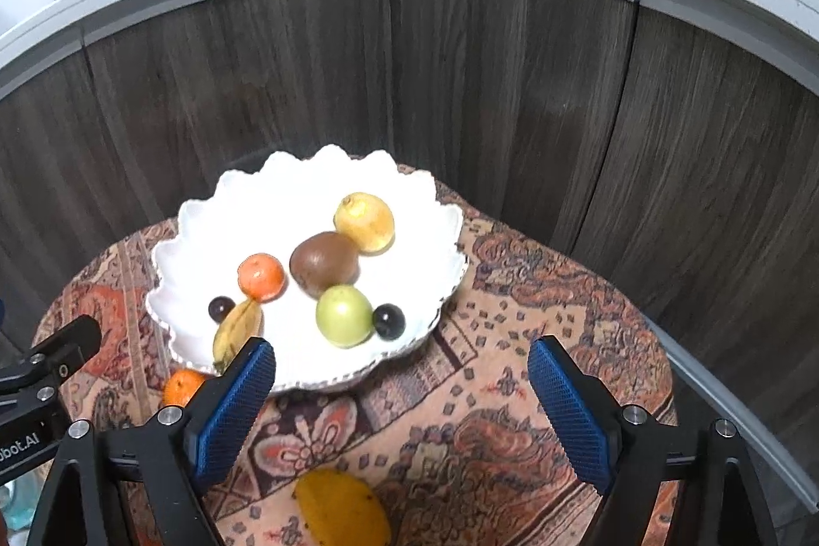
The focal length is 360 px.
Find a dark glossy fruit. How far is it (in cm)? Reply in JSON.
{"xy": [387, 316], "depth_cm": 26.8}
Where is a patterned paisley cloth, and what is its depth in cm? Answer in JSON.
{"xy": [446, 429], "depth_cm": 23.7}
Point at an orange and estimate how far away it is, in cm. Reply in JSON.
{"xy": [261, 276], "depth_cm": 30.4}
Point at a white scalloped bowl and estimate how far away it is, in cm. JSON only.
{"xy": [267, 210], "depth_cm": 38.1}
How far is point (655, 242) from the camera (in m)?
0.30
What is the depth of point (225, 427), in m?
0.07
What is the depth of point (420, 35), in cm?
45.7
